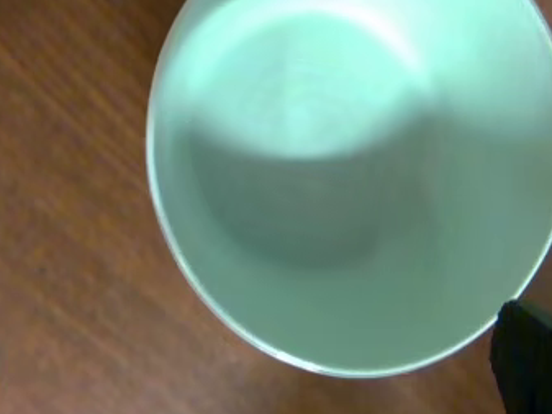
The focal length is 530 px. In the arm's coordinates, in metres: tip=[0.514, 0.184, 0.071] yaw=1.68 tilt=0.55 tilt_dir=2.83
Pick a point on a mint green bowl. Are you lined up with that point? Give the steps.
Mint green bowl: pixel (362, 125)
Where the gripper would land: (207, 290)
Gap right in the picture ≈ 0.063 m
Gap up in the picture ≈ 0.044 m
Picture right, in the arm's axes = (cos(yaw), sin(yaw)) = (cos(1.68), sin(1.68)) = (-0.109, 0.994)
Picture up, in the arm's axes = (-sin(yaw), cos(yaw)) = (-0.994, -0.109)
Move = gap right * picture right + gap up * picture up = 0.063 * (-0.109, 0.994) + 0.044 * (-0.994, -0.109) = (-0.051, 0.058) m
Target = tip + move = (0.514, 0.184) + (-0.051, 0.058) = (0.463, 0.242) m
Length of the move = sqrt((-0.051)^2 + 0.058^2) = 0.077 m
Lined up (within 0.02 m)? 0.077 >= 0.02, so no
